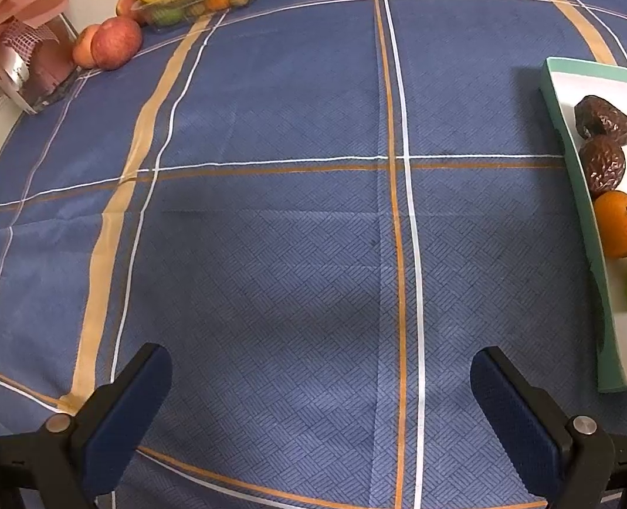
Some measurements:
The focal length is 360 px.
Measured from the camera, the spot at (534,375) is 15.6 centimetres away.
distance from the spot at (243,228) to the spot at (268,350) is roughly 8.3 centimetres
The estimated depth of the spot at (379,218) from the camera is 21.3 centimetres.
